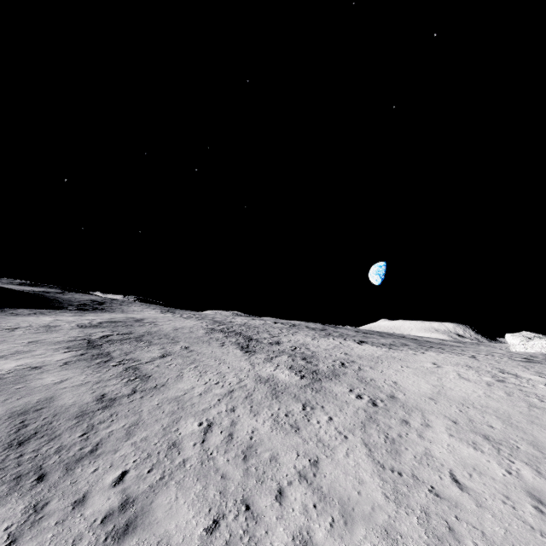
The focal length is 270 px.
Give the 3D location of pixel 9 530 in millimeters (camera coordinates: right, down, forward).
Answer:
(-6730, 6577, 6980)

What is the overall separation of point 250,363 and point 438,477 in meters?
15.8

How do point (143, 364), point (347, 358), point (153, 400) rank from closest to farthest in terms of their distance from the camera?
point (153, 400), point (143, 364), point (347, 358)

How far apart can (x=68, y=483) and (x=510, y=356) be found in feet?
127

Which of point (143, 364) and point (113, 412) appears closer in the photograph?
point (113, 412)

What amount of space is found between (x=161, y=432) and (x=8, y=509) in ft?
15.9

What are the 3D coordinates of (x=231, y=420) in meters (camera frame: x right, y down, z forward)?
(-1.96, 6.96, 12.91)

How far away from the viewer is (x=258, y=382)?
18.2 m

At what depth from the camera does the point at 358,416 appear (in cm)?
1351

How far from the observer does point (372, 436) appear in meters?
11.7

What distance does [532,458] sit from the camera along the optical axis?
10.1 metres

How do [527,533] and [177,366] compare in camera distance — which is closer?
[527,533]

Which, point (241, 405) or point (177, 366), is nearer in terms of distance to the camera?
point (241, 405)

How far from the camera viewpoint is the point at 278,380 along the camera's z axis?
1886 centimetres

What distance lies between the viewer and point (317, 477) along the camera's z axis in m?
9.18

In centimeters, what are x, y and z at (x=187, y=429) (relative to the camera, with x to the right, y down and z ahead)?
(-375, 685, 1194)

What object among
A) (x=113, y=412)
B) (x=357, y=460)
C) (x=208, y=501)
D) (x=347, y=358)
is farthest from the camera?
(x=347, y=358)

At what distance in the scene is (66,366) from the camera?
62.0ft

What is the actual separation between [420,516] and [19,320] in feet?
151

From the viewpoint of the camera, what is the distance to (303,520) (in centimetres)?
750

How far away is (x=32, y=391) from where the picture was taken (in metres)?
14.7

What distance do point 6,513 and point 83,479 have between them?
5.79 ft

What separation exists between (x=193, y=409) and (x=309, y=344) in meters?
23.1
